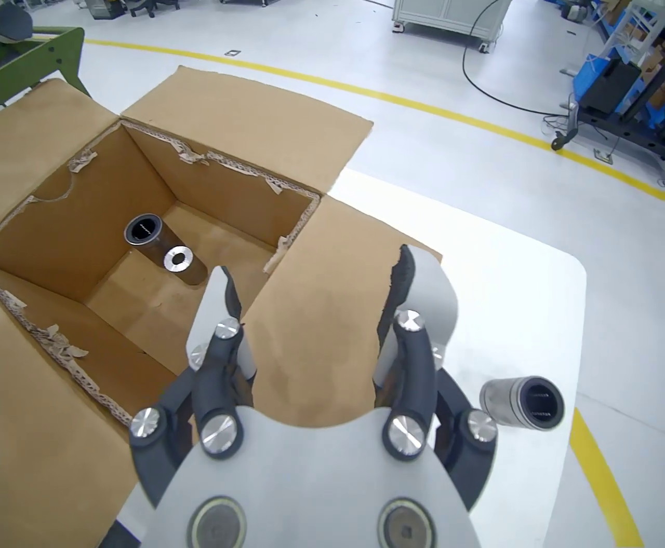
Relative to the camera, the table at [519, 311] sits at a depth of 33.0 centimeters.
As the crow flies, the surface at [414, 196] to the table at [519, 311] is 24.3 centimeters.
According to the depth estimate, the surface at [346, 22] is 244.8 centimeters from the camera.
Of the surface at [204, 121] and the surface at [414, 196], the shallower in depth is the surface at [204, 121].
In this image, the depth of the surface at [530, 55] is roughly 211.6 centimeters.
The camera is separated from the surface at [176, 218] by 41.7 centimeters.
